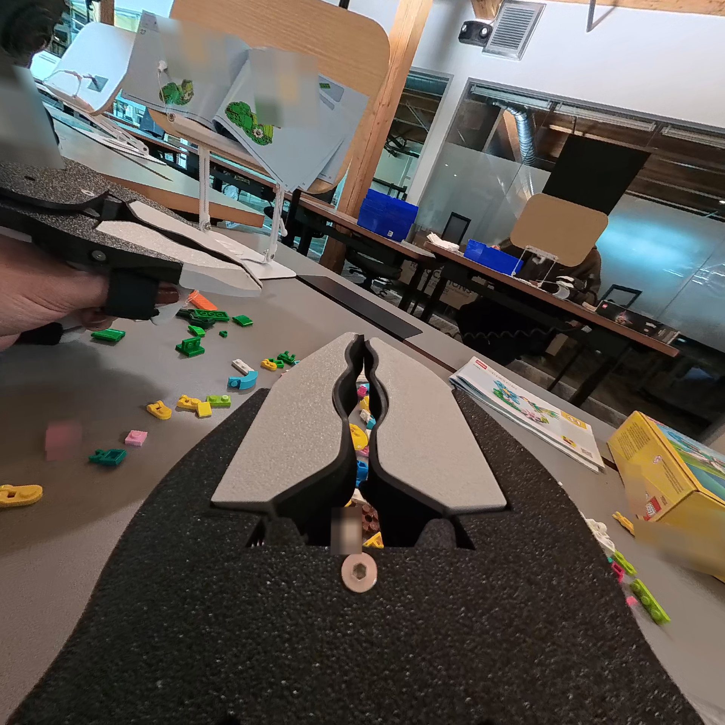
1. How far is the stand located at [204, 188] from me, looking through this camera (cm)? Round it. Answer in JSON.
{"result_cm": 53}
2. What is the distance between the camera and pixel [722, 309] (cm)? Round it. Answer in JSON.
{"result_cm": 271}
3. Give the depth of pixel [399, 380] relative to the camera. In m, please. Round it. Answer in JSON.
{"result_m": 0.10}
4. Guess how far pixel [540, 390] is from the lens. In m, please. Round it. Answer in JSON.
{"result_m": 0.54}
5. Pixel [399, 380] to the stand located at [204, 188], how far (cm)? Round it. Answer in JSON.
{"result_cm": 60}
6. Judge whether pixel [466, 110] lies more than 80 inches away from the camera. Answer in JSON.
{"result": true}
